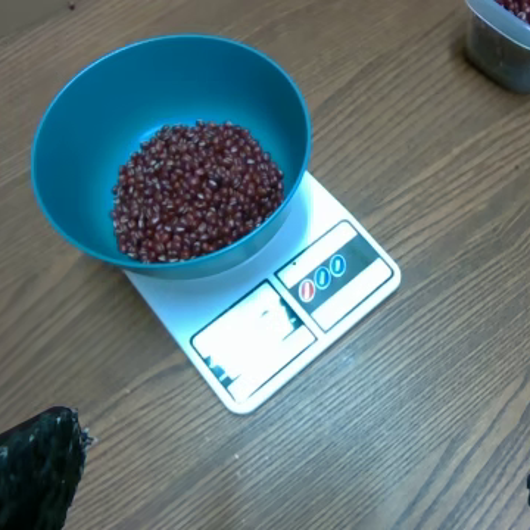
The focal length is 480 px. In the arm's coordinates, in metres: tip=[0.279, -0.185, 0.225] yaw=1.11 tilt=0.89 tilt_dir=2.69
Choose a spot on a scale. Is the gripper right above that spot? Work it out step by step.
Scale: at (270, 331)
Spot straight below the gripper: (317, 469)
Offset right in the picture ≈ -0.032 m
Offset up in the picture ≈ 0.086 m
Picture right, in the arm's axes = (cos(yaw), sin(yaw)) = (cos(1.11), sin(1.11)) = (0.445, 0.896)
Picture up, in the arm's axes = (-sin(yaw), cos(yaw)) = (-0.896, 0.445)
Move = offset right · picture right + offset up · picture up = -0.032 · (0.445, 0.896) + 0.086 · (-0.896, 0.445) = (-0.091, 0.010) m
Target = tip + move = (0.279, -0.185) + (-0.091, 0.010) = (0.188, -0.175) m
Length of the move = √((-0.091)² + 0.010²) = 0.092 m
Lined up (within 0.02 m)? 0.092 ≥ 0.02, so no
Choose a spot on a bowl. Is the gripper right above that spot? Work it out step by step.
Bowl: at (77, 133)
Spot straight below the gripper: (317, 469)
Offset right in the picture ≈ -0.158 m
Offset up in the picture ≈ 0.199 m
Picture right, in the arm's axes = (cos(yaw), sin(yaw)) = (cos(1.11), sin(1.11)) = (0.445, 0.896)
Picture up, in the arm's axes = (-sin(yaw), cos(yaw)) = (-0.896, 0.445)
Move = offset right · picture right + offset up · picture up = -0.158 · (0.445, 0.896) + 0.199 · (-0.896, 0.445) = (-0.249, -0.053) m
Target = tip + move = (0.279, -0.185) + (-0.249, -0.053) = (0.030, -0.238) m
Length of the move = √((-0.249)² + (-0.053)²) = 0.255 m
Lined up (within 0.02 m)? 0.255 ≥ 0.02, so no
